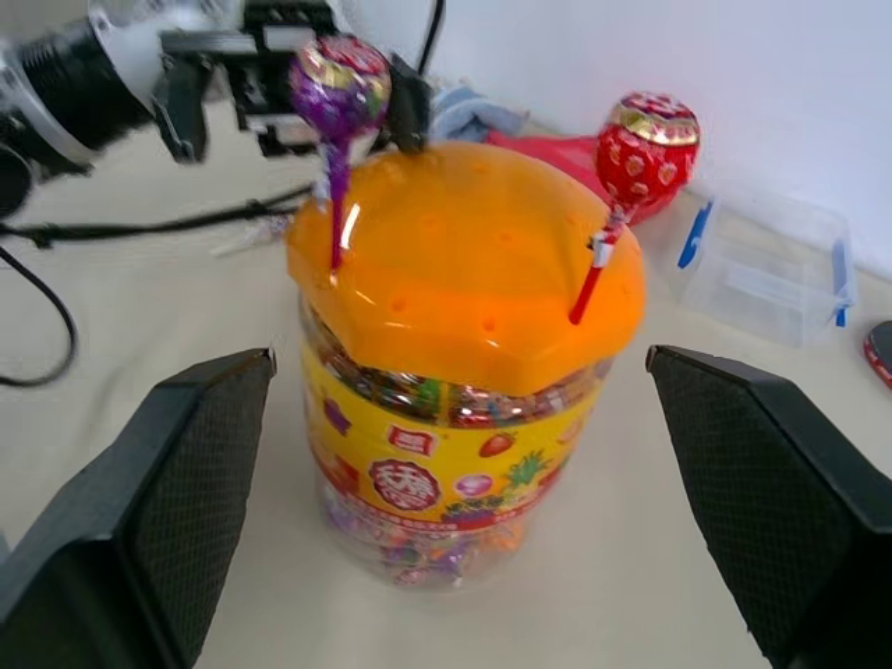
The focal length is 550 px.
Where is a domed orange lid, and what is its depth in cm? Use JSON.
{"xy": [459, 265], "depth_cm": 17.0}
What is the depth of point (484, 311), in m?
0.163
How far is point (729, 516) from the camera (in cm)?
7.6
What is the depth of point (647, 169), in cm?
12.6
